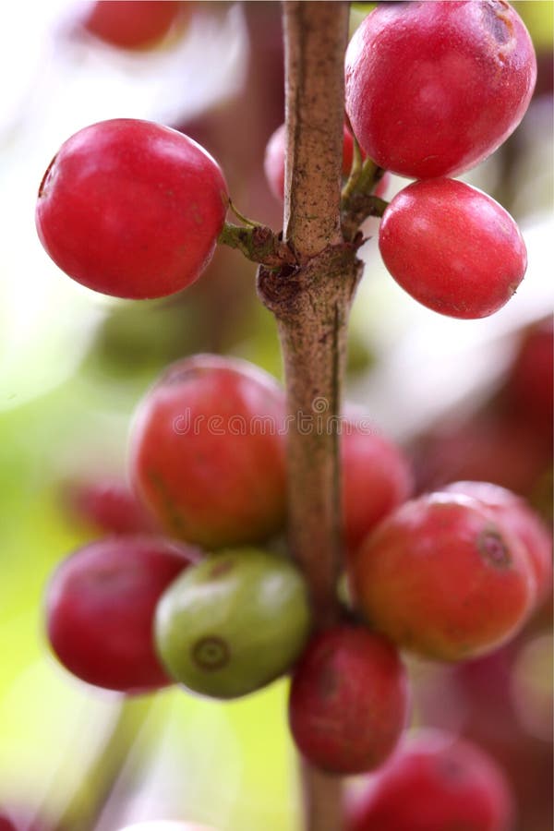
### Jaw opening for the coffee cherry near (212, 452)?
0.014 meters

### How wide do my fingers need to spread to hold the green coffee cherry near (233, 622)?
0.011 meters

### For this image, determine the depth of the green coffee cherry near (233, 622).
0.114 meters

